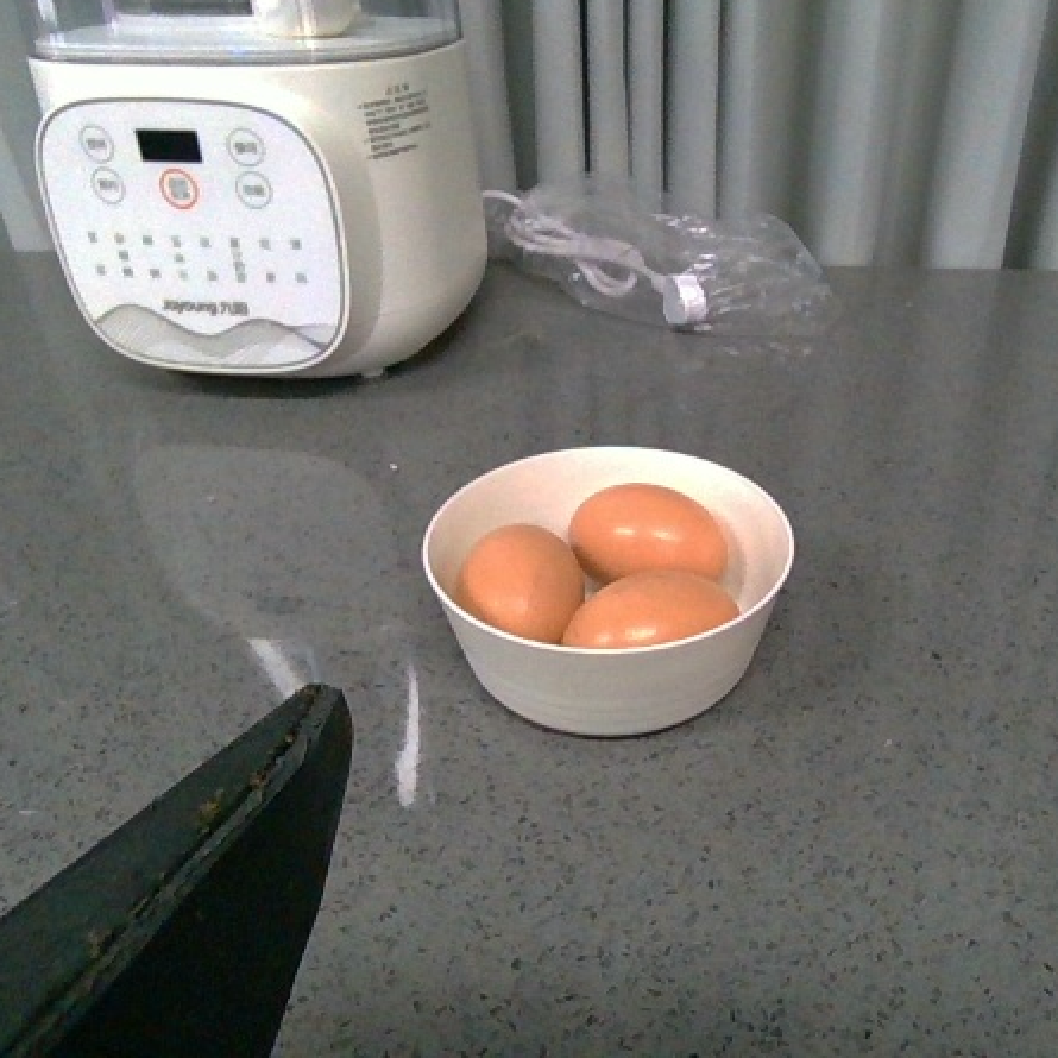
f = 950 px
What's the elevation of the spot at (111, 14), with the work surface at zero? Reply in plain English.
Its height is 18.1 cm.
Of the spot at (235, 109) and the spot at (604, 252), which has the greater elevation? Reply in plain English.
It's the spot at (235, 109).
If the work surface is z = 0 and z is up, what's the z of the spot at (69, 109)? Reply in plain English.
It's 14.7 cm up.
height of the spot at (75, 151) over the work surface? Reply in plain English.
It's 12.9 cm up.
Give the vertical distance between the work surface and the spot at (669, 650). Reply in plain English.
Its height is 4.2 cm.
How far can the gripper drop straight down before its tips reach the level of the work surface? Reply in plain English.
I'd estimate 14.1 cm.
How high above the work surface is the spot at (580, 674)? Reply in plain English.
It's 3.5 cm up.
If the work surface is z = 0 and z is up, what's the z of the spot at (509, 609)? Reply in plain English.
Its height is 3.7 cm.
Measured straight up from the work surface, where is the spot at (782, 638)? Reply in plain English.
It's 0.0 cm up.
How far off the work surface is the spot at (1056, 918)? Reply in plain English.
It's 0.0 cm up.
